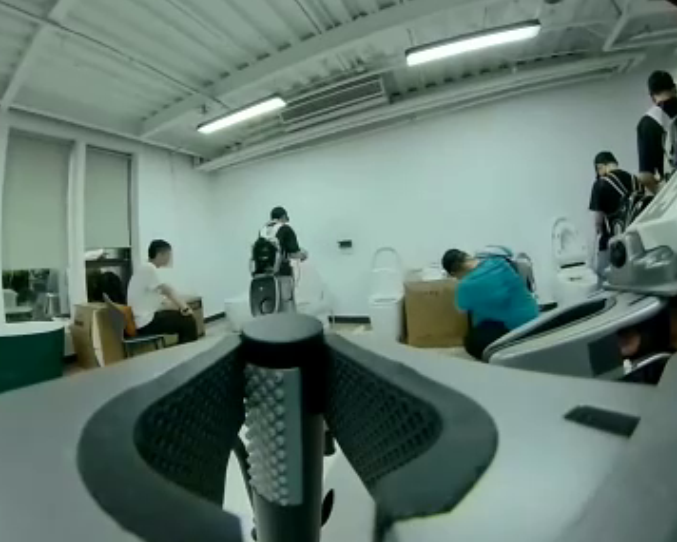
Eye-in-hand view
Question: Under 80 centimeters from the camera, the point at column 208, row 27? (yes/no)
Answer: No

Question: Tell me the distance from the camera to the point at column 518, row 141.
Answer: 284 centimeters

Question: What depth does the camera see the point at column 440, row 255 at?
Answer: 329 centimeters

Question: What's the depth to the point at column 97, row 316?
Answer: 203 centimeters

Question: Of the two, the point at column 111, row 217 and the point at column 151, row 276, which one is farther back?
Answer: The point at column 111, row 217

